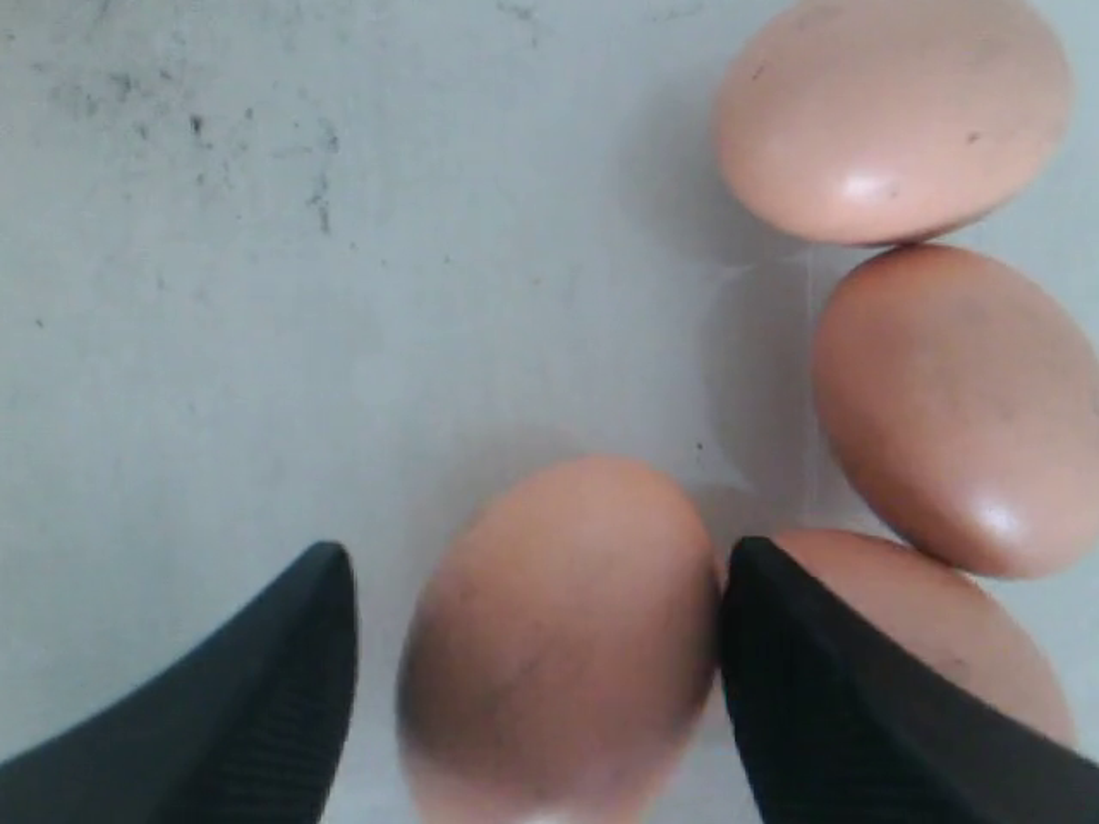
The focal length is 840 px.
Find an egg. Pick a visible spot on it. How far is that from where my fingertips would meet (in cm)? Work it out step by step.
Where the fingertips would meet: at (542, 600), depth ~ 12.0 cm
Egg: at (880, 121), depth ~ 12.0 cm
Ahead = object depth - fingertip depth = 12.0 - 12.0 = 0.0 cm
Right of the fingertips ~ 4.8 cm
Down from the fingertips ~ -6.8 cm
Straight-line distance = sqrt(ahead**2 + right**2 + down**2) = sqrt(0.0**2 + 4.8**2 + (-6.8)**2) = 8.3 cm
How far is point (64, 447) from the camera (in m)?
0.127
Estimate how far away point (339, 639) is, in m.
0.110
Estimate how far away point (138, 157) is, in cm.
12.9
